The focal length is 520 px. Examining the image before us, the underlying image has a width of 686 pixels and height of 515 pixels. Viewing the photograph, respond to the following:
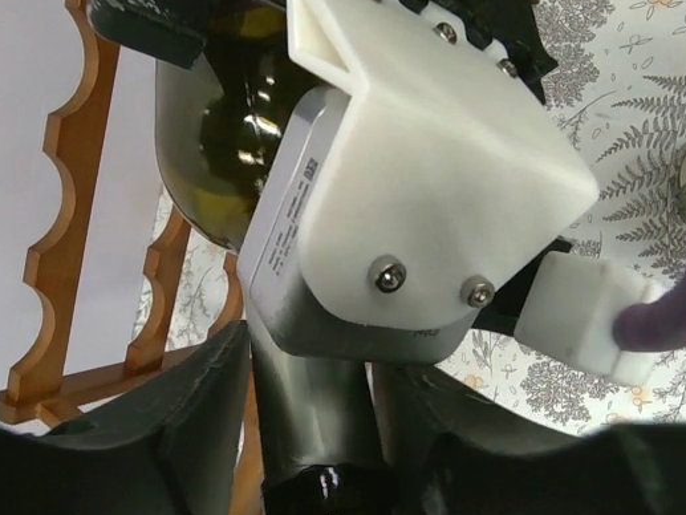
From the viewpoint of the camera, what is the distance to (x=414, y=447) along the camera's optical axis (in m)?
0.094

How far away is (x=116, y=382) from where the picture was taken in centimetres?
44.9

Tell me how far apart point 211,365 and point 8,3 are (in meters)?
0.490

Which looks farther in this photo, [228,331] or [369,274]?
[228,331]

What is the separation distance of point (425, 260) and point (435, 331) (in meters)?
0.017

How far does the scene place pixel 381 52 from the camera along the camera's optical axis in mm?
77

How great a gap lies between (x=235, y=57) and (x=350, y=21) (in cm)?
5.5

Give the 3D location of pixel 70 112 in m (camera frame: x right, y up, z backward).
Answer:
(-0.184, 0.098, -0.340)

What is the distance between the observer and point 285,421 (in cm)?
10.9

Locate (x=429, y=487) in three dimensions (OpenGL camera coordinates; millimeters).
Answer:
(14, -37, -82)

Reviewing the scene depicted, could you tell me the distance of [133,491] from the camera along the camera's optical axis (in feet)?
0.186

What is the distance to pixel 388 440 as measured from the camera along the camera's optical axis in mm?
121

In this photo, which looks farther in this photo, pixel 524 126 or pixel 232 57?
pixel 232 57

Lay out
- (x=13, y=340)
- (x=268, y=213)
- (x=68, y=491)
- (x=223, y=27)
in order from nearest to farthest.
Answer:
(x=68, y=491)
(x=268, y=213)
(x=223, y=27)
(x=13, y=340)

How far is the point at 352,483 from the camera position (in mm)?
103

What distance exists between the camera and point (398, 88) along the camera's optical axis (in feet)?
0.228

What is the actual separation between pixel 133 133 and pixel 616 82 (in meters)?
0.495

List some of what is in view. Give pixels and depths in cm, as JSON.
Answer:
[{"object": "dark cap", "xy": [327, 506], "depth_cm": 10.1}, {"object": "olive-green wine bottle", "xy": [214, 146], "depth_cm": 14.1}]
